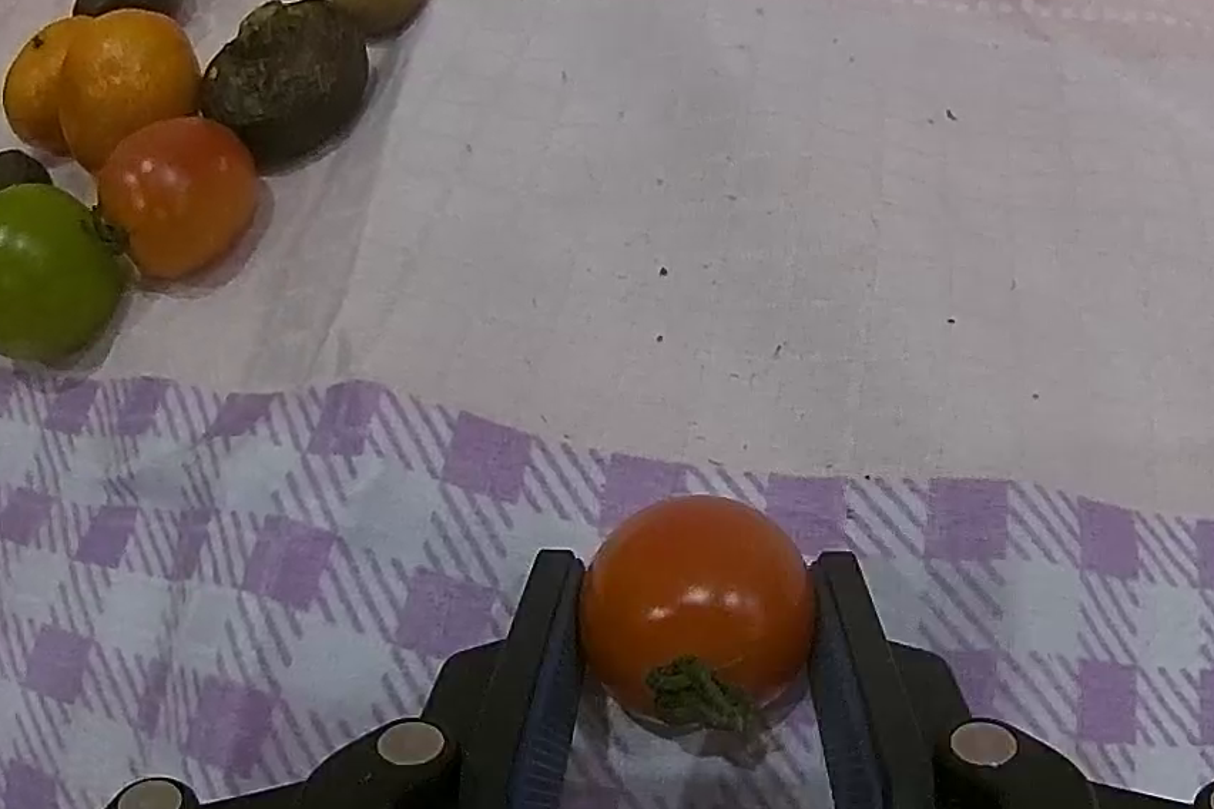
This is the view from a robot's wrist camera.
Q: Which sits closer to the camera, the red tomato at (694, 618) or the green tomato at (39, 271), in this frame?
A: the red tomato
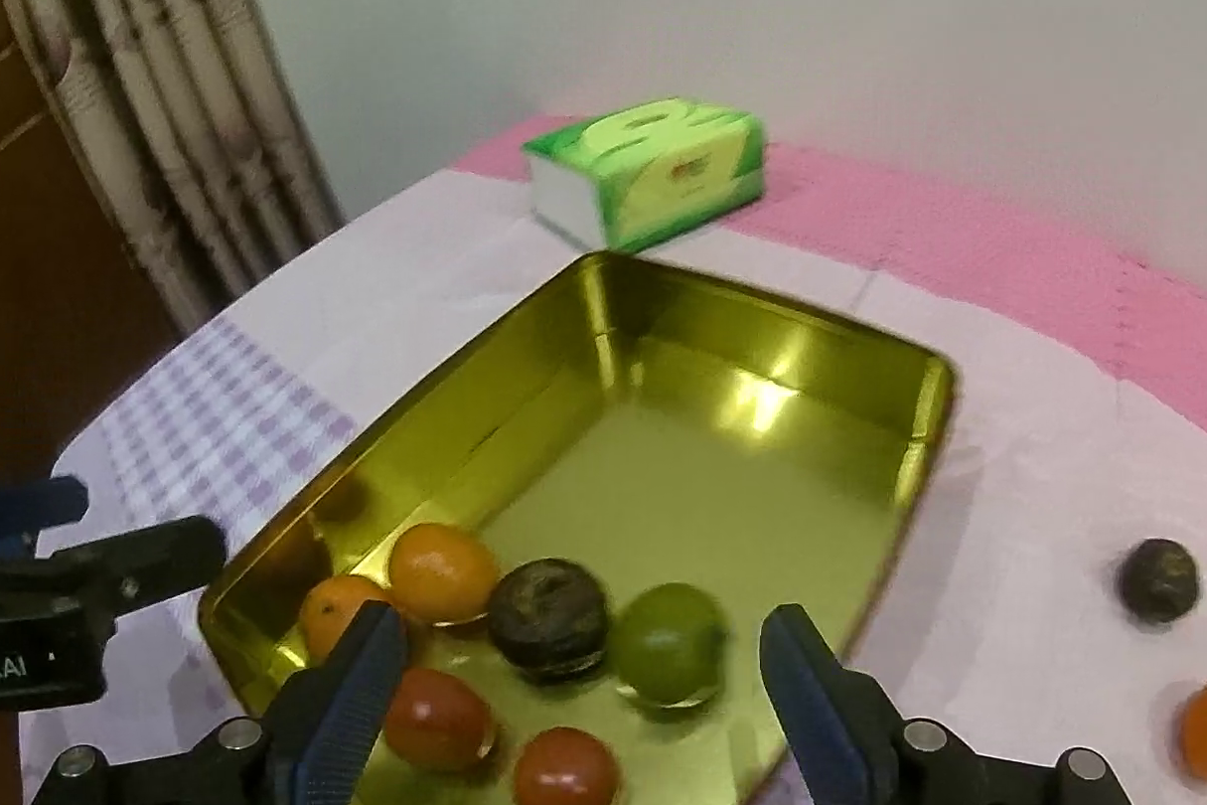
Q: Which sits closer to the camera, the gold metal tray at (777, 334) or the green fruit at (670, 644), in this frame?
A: the green fruit
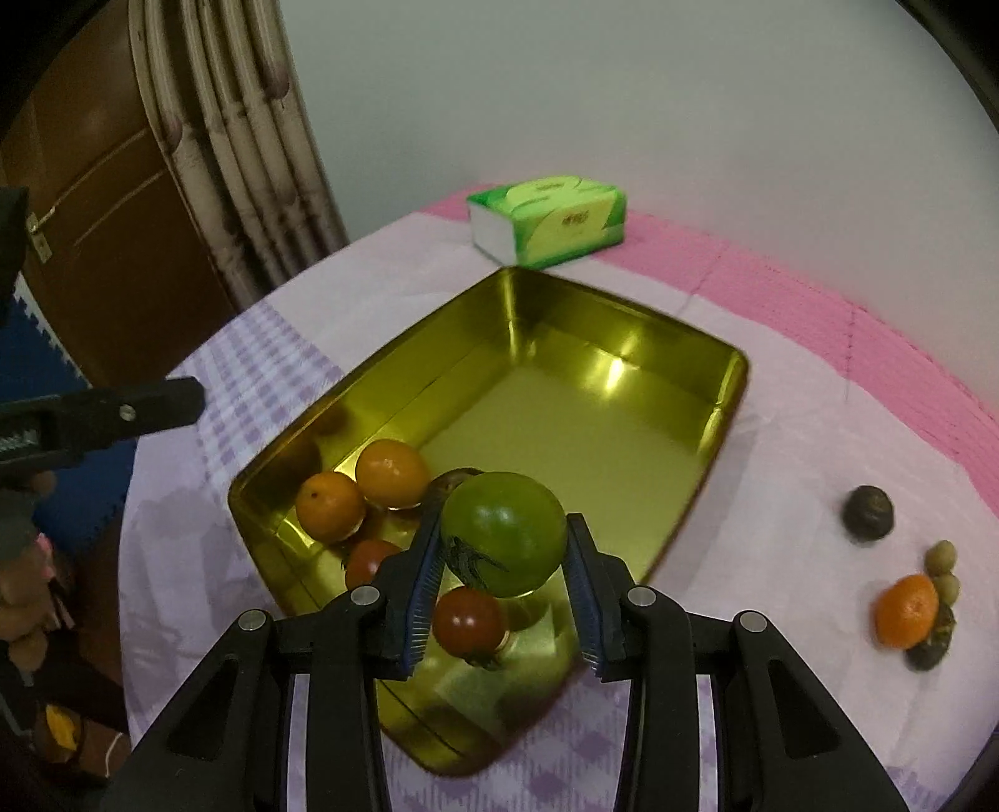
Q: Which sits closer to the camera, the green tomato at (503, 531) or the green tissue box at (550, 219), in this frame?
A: the green tomato
